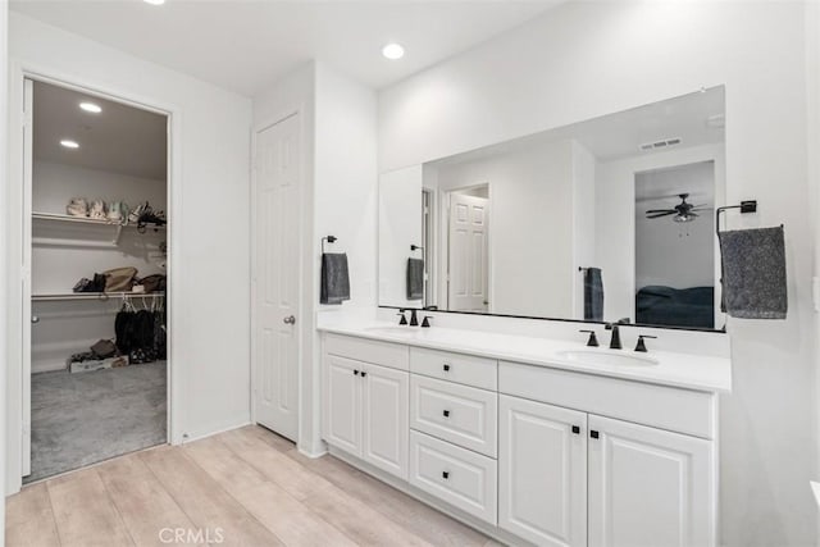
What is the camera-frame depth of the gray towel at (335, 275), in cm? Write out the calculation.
Edge pixels: (335, 252), (335, 304)
True size across the view ≈ 35.5 cm
Apparent size = 304 − 252 = 52 px
Focal length ≈ 400 px
Depth = focal length × true size / apparent size = 400 × 35.5 / 52 = 273.1 cm
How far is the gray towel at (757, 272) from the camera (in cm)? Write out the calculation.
Edge pixels: (752, 228), (752, 319)
True size across the view ≈ 34.1 cm
Apparent size = 319 − 228 = 91 px
Depth = focal length × true size / apparent size = 400 × 34.1 / 91 = 149.9 cm
